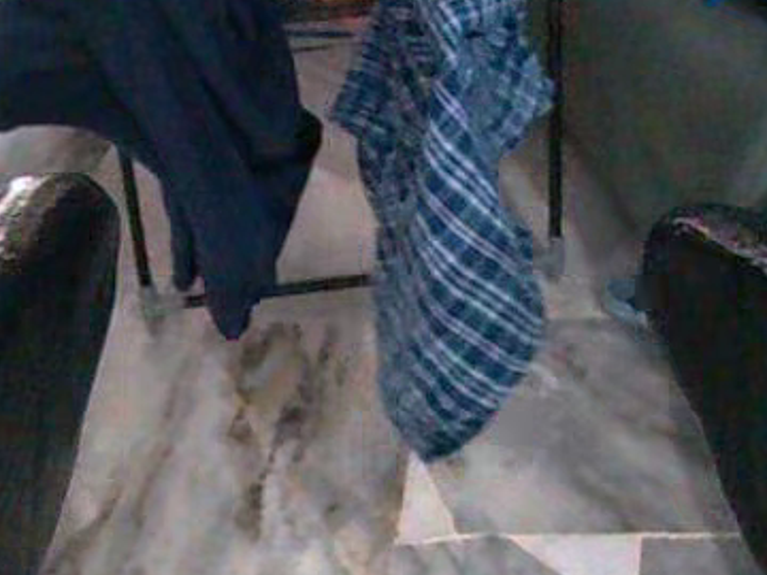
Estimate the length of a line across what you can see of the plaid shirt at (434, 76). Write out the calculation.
True span ≈ 13.4 cm
Edges: (355, 67), (550, 91)
Span in pixels = √((550 - 355)² + (91 - 67)²) = 196 px
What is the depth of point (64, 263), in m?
0.08
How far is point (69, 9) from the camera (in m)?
0.45
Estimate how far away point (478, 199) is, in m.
0.46
